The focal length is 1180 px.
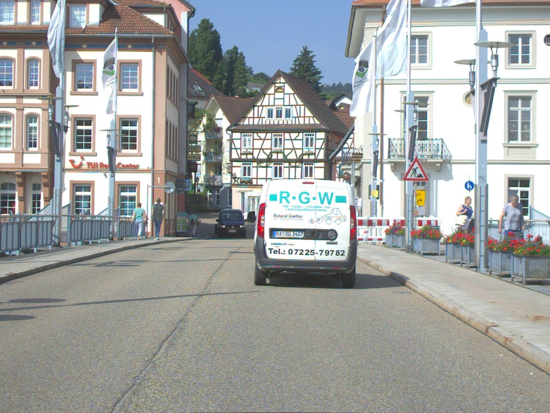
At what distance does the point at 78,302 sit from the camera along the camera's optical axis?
15.8 m

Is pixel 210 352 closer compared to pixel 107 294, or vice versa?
pixel 210 352

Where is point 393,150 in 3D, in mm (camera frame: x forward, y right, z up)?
(52691, 5315, 2500)

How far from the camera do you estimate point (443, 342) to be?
1233cm

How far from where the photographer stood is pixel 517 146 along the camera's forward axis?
170ft

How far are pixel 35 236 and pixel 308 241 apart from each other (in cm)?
1321

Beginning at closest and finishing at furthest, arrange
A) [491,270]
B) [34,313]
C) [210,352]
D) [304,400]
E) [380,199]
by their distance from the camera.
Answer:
[304,400]
[210,352]
[34,313]
[491,270]
[380,199]

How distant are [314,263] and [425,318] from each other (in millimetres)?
4929

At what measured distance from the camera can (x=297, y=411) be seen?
26.4 ft

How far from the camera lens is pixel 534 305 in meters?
15.8

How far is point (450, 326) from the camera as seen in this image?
13.9m

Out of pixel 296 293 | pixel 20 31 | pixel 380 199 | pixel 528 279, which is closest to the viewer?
pixel 296 293

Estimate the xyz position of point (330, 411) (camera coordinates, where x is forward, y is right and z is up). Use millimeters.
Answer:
(8034, 380, -1389)

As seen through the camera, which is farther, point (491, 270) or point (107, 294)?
point (491, 270)

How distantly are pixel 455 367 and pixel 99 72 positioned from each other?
54.4 metres

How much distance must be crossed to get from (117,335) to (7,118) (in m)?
52.3

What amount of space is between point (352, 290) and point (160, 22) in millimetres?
45987

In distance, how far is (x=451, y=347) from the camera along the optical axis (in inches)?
469

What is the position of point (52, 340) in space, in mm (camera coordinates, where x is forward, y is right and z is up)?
(11520, -2183, -1298)

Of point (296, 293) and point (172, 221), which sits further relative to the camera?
point (172, 221)

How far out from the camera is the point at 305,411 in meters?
8.05

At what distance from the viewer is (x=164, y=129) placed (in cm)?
6256

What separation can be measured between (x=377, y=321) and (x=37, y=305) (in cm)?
442
